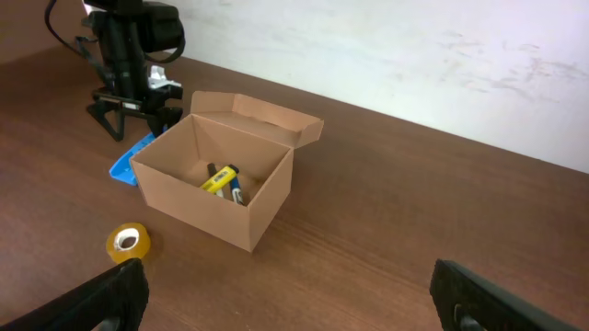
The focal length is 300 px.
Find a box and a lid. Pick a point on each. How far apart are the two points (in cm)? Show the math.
Box: pixel (244, 132), depth ≈ 47.5 cm
Lid: pixel (259, 115), depth ≈ 60.0 cm
Gap in the image plane ≈ 4.9 cm
Depth gap = 60.0 − 47.5 = 12.5 cm
Total distance = √(gap in the image plane² + depth gap²) = √(4.9² + 12.5²) = 13.4 cm
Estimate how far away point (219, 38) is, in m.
0.80
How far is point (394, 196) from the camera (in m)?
0.53
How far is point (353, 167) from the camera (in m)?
0.58
